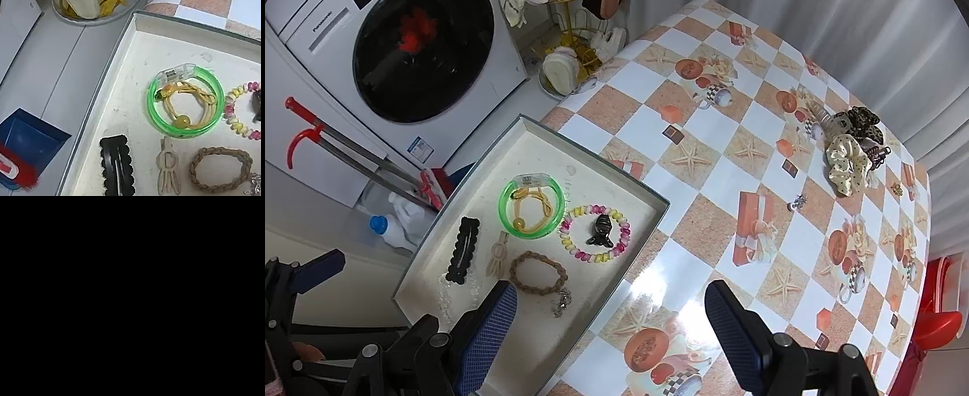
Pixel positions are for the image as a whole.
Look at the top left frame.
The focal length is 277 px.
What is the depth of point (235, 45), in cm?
28.0
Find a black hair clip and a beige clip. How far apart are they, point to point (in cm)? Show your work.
Black hair clip: at (117, 177), depth ≈ 26.2 cm
Beige clip: at (168, 172), depth ≈ 26.2 cm
Offset across the image ≈ 4.9 cm
Depth offset = 26.2 - 26.2 = 0.0 cm
Distance = √(offset across the image² + depth offset²) = √(4.9² + 0.0²) = 4.9 cm
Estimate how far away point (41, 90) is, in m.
0.952
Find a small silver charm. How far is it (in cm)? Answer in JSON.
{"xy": [254, 189], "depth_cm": 24.9}
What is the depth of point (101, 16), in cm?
100.3
